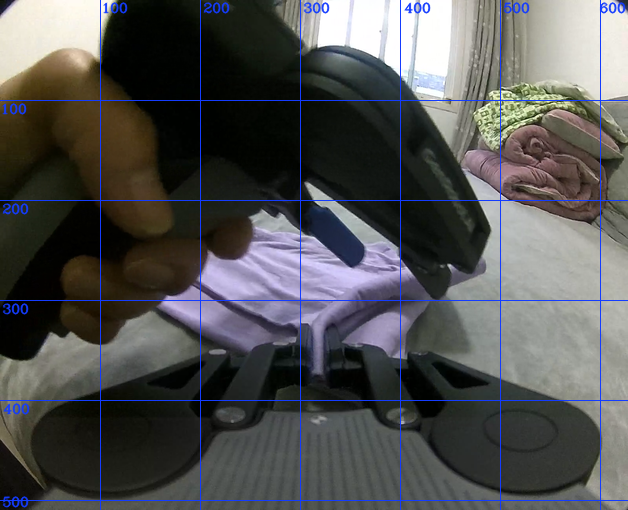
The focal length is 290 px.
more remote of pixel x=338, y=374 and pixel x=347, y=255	Pixel x=347, y=255
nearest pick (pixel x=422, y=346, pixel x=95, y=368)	Pixel x=95, y=368
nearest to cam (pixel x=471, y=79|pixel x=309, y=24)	Pixel x=471, y=79
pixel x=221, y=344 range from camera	150 millimeters
